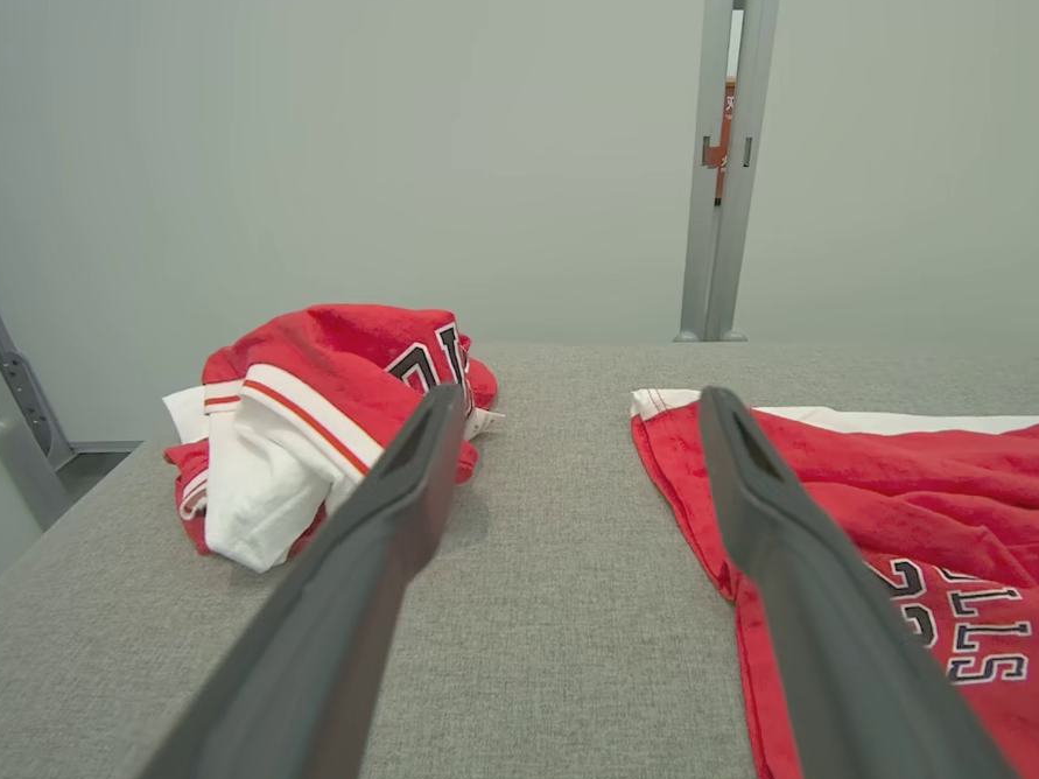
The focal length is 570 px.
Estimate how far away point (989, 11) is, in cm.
62.8
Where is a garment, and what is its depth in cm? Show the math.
Position in the image: (290, 418)
Edges: (176, 503), (455, 321)
Size in pixels = √((455 - 176)² + (503 - 321)²) = 333 px
Real size ≈ 16.2 cm
Depth = focal length · real size / size in pixels = 570 · 16.2 / 333 = 27.7 cm
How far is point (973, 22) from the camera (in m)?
0.634
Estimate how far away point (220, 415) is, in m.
0.303
